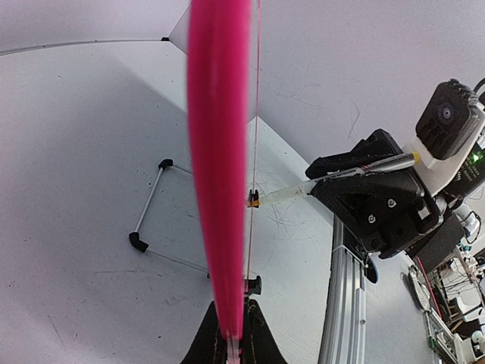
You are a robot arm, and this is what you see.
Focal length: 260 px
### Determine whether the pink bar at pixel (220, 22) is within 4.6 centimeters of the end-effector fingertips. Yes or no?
no

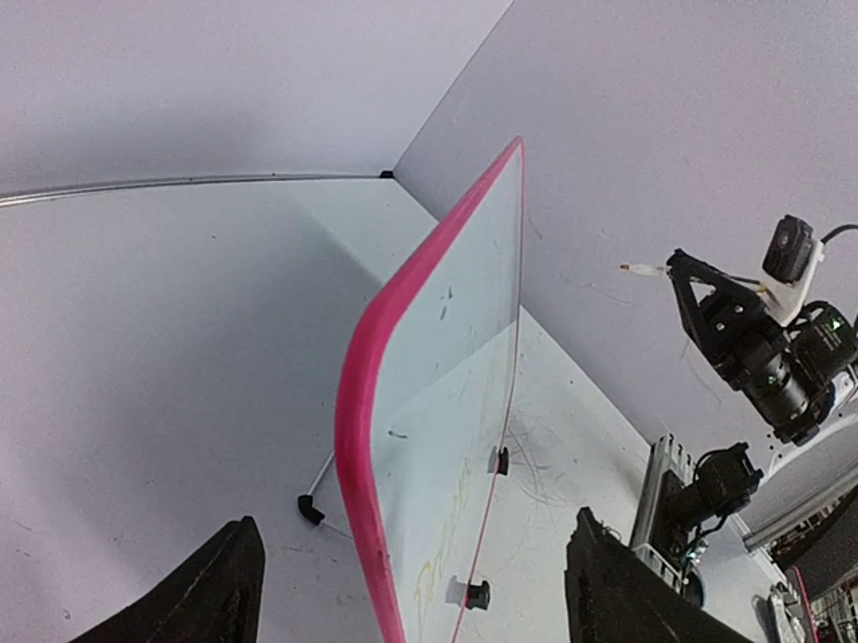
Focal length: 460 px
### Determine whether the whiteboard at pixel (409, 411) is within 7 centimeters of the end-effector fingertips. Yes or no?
yes

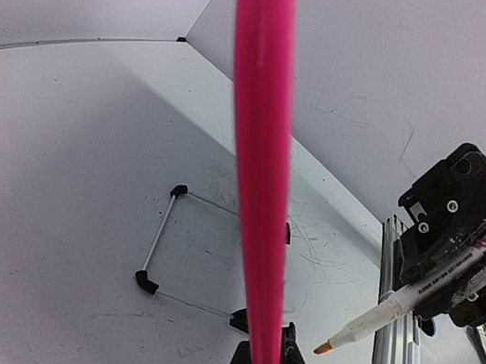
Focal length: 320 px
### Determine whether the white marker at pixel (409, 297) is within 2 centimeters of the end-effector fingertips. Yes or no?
no

